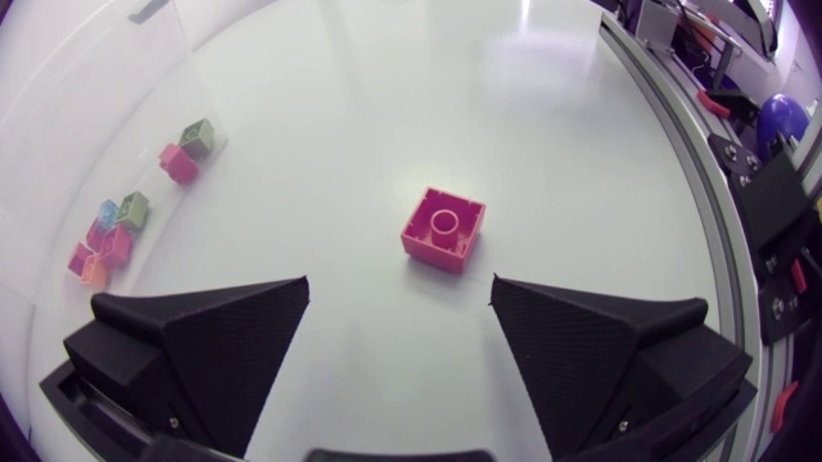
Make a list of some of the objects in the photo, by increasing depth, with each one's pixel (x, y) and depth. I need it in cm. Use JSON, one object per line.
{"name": "pink toy block", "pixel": [442, 231], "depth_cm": 13.5}
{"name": "pink toy block", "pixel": [175, 161], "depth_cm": 18.9}
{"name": "green toy block", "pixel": [197, 140], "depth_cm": 20.5}

